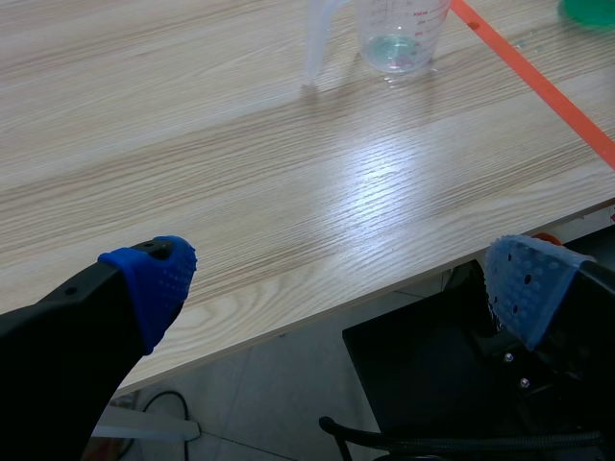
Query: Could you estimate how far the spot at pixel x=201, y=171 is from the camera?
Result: 318mm
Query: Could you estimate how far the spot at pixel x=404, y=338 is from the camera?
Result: 460mm
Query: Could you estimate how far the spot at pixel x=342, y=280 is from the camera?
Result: 262mm
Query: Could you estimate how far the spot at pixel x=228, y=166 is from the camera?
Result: 318mm
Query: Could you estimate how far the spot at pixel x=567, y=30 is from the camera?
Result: 369mm
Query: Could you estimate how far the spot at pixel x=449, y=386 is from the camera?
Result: 428mm
